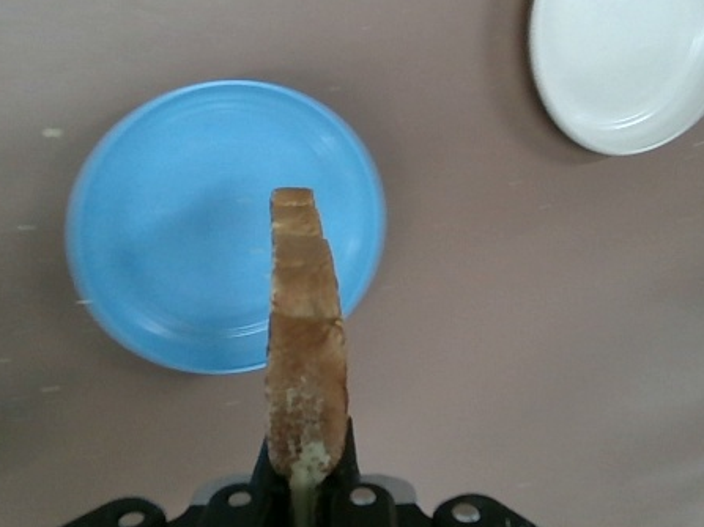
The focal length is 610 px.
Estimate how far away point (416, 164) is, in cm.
44.9
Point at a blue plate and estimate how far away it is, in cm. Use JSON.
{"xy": [167, 228], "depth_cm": 39.6}
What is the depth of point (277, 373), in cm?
12.2
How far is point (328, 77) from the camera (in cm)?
40.9
